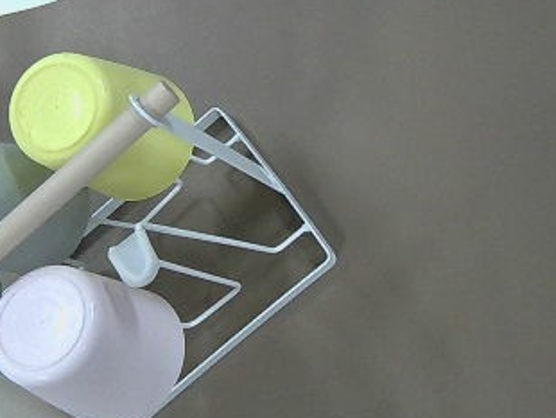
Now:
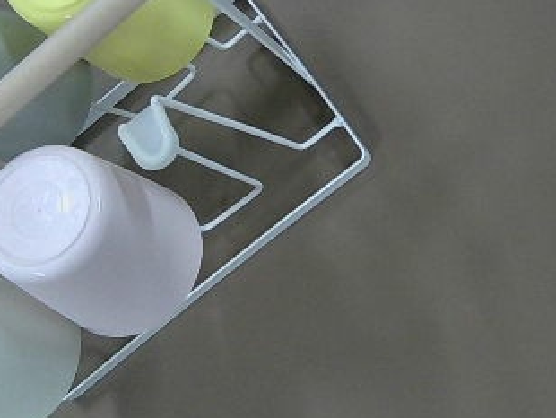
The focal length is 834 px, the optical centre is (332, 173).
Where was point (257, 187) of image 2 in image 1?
[236, 287]
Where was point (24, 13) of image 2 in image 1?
[30, 153]
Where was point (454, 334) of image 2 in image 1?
[412, 417]
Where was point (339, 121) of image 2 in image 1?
[308, 227]
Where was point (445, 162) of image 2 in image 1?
[401, 262]
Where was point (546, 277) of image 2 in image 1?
[491, 364]
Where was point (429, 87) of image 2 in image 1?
[386, 195]
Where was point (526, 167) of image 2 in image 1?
[471, 266]
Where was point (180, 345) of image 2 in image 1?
out of view
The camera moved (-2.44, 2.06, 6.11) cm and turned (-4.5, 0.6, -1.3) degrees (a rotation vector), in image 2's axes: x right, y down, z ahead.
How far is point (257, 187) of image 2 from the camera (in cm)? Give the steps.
Same point in image 1: (236, 287)
Lens distortion: small
With the camera's turn undone = (236, 287) rotated by (4.5, -0.6, 1.3) degrees = (226, 219)
Disparity in y = 219 − 187 = 32 px
Pixels from centre = 219 − 173 = 46 px
Depth = (focal length × move down − pixels from centre × move ahead) ÷ disparity = (834 × 2.06 − 46 × 6.11) ÷ 32 = (1718.04 − 281.06) ÷ 32 = 1436.98 ÷ 32 = 44.9 cm
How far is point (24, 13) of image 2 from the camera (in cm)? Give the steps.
Same point in image 1: (30, 153)
Lens distortion: small
With the camera's turn undone = (30, 153) rotated by (4.5, -0.6, 1.3) degrees = (20, 80)
Disparity in y = 80 − 13 = 67 px
Pixels from centre = 80 − 173 = -93 px
Depth = (focal length × move down − pixels from centre × move ahead) ÷ disparity = (834 × 2.06 − (-93) × 6.11) ÷ 67 = (1718.04 − (-568.23)) ÷ 67 = 2286.27 ÷ 67 = 34.1 cm
